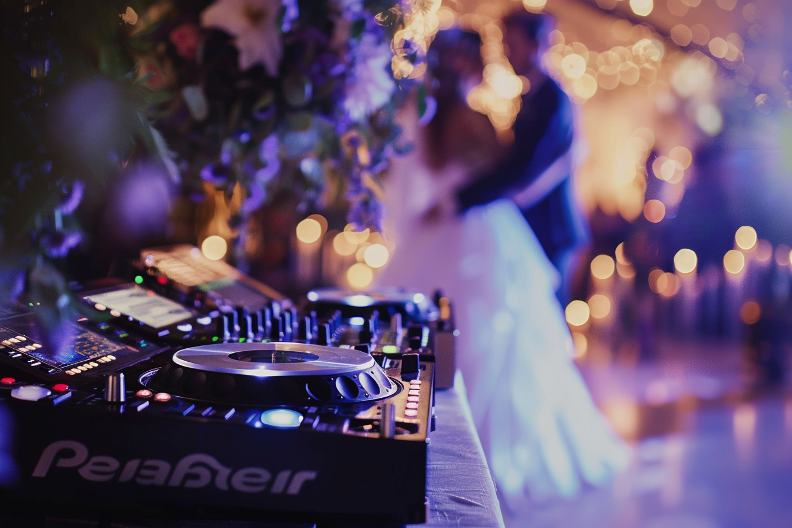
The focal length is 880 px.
Measured across, the groom located at <538, 152> comes to 0.4 meters.
Seen from the camera, the groom located at <538, 152> lies at a depth of 3.1 meters.
